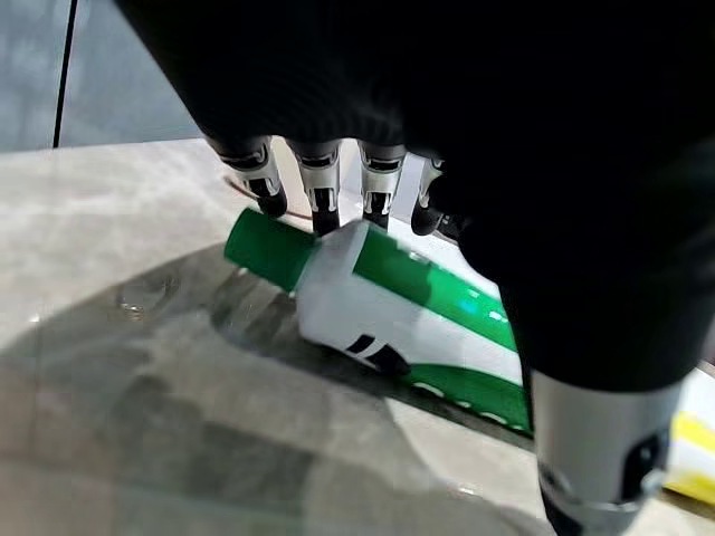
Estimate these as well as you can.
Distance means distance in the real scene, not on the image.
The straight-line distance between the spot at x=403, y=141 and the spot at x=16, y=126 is 611 mm.
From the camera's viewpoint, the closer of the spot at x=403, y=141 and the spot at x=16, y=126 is the spot at x=403, y=141.
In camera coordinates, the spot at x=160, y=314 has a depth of 109 mm.
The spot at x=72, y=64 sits 421 mm from the camera.
